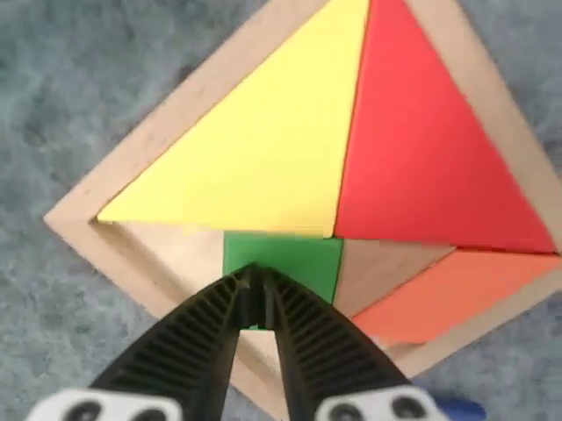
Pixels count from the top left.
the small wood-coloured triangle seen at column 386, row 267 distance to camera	12.2 centimeters.
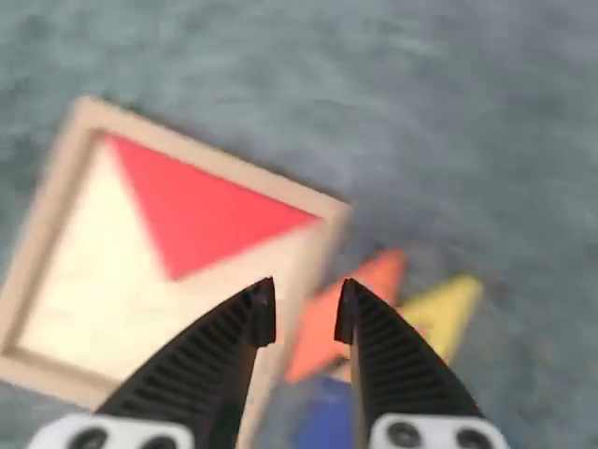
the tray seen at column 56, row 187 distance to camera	17.5 centimeters.
